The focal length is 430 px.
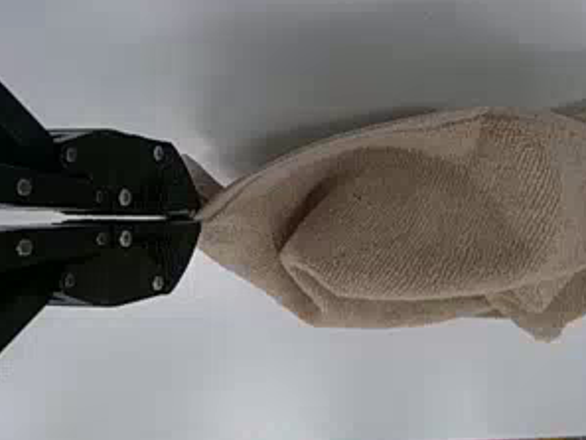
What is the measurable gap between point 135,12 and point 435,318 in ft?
0.829

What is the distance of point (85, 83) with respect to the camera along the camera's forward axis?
23.2 centimetres

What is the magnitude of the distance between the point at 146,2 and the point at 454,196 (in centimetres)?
17.8

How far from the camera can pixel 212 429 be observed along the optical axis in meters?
0.465

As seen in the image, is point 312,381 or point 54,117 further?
point 312,381

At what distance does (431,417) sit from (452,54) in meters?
0.373

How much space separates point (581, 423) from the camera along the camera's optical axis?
42.6cm

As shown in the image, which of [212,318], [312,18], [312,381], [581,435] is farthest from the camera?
[581,435]

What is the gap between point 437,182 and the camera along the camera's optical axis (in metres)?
0.223

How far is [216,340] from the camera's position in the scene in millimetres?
363

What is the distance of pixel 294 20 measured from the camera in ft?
0.662

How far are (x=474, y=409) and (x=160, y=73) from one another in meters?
0.414

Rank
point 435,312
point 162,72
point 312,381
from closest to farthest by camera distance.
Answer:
point 162,72 < point 435,312 < point 312,381

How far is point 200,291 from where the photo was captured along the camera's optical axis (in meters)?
0.324

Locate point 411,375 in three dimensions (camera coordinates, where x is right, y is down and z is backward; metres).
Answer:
(0.109, 0.143, -0.382)

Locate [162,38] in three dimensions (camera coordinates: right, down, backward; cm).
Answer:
(-6.2, -8.8, -21.4)

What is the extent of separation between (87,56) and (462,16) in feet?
0.601

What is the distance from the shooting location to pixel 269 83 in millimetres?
222

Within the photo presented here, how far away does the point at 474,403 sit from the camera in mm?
410

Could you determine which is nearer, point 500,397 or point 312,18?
point 312,18

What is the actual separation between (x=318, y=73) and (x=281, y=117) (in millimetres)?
32

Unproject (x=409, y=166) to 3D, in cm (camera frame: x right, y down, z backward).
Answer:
(6.3, -2.9, -22.6)

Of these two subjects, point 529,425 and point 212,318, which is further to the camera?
point 529,425
